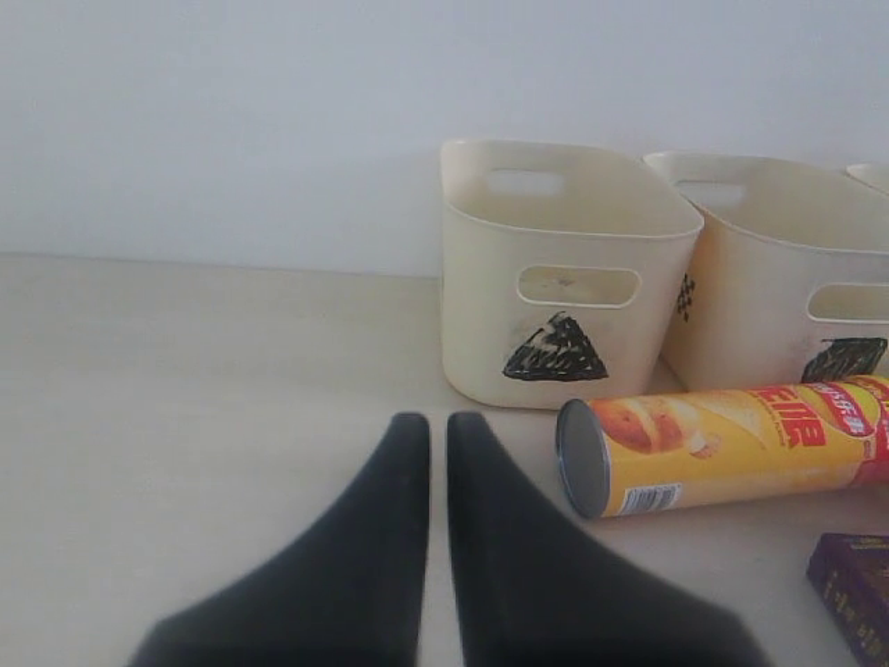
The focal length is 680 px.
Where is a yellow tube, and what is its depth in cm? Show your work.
Pixel: (723, 443)
Endpoints: (720, 390), (730, 501)
Size in the image = √((730 − 720)² + (501 − 390)²) = 111 px
True size ≈ 6.5 cm
Distance = focal length × true size / size in the image = 680 × 6.5 / 111 = 39.8 cm
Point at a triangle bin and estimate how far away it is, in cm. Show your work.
Pixel: (556, 266)
Endpoints: (442, 274), (682, 274)
Size in the image = 682 − 442 = 240 px
True size ≈ 16.1 cm
Distance = focal length × true size / size in the image = 680 × 16.1 / 240 = 45.6 cm
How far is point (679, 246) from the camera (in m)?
0.437
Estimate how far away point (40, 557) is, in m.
0.348
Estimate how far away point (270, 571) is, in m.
0.068
